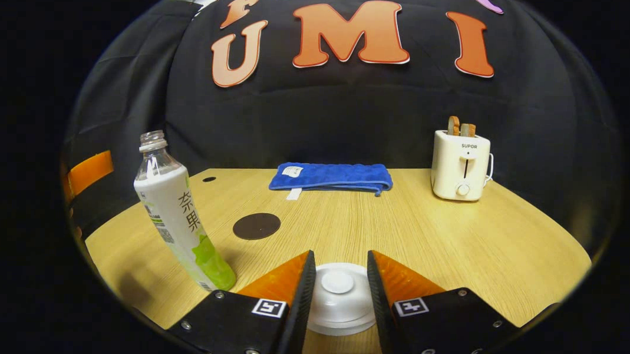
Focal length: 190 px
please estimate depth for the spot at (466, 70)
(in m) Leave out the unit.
0.370

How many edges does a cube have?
A cube has 12 edges.

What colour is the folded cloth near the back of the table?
The folded cloth is blue.

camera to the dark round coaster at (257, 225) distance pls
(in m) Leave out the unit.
0.344

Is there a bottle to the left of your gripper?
Yes, there is a bottle on the left side of the table.

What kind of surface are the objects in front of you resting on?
A light wood-grain tabletop.

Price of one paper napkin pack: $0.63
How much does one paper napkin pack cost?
One paper napkin pack costs $0.63.

